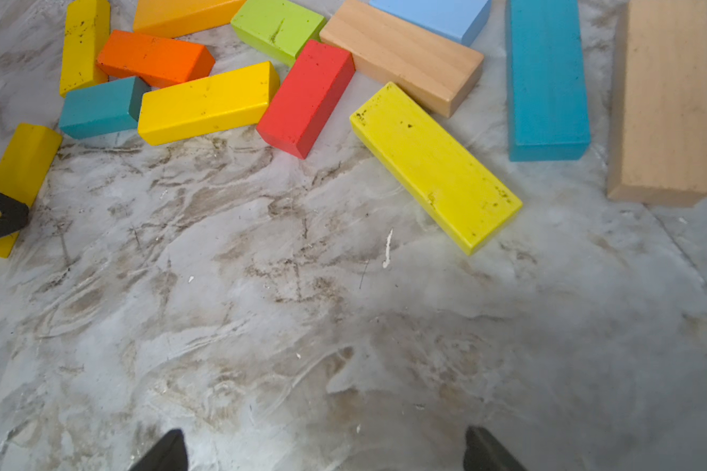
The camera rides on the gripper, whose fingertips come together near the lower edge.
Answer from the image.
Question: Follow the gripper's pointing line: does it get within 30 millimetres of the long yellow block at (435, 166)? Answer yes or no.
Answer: no

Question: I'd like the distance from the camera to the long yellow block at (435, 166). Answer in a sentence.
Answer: Relative to the camera, the long yellow block at (435, 166) sits at a depth of 167 millimetres.

